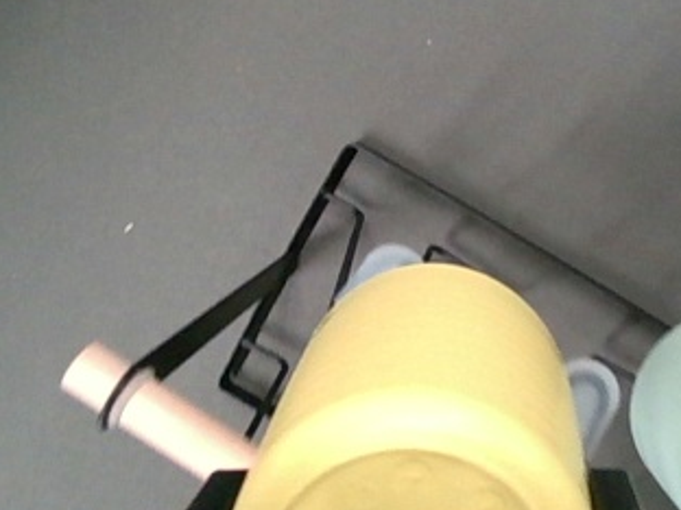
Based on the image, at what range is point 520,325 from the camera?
17.3 cm

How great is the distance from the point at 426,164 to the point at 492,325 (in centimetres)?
21.7

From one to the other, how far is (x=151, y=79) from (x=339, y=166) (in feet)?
0.307

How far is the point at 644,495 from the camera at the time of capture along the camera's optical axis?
1.243ft

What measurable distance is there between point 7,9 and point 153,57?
7.0cm

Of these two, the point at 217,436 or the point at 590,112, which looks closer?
the point at 217,436

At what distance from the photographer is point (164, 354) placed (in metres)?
0.252

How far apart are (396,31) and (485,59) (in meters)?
0.041

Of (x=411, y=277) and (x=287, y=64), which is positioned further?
(x=287, y=64)

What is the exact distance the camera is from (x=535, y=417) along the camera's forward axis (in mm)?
135

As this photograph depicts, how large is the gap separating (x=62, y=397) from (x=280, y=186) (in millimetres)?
150

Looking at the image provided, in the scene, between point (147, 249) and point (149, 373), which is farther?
point (147, 249)

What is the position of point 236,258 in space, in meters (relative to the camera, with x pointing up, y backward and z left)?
(-0.001, -0.398, 0.046)

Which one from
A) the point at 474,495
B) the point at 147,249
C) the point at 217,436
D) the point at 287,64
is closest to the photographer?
the point at 474,495

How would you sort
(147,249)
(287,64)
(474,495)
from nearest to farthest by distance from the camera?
(474,495) < (287,64) < (147,249)

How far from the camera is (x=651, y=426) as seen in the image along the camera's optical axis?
0.279m

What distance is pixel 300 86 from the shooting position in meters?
0.379

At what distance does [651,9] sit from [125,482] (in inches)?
12.96

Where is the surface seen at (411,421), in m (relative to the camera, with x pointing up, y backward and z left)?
(-0.025, -0.127, -0.011)

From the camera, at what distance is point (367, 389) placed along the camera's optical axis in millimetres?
134

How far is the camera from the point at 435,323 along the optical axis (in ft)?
0.521

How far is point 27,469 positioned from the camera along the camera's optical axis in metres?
0.437

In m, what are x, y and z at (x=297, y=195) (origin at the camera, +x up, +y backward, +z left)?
(0.027, -0.387, 0.018)
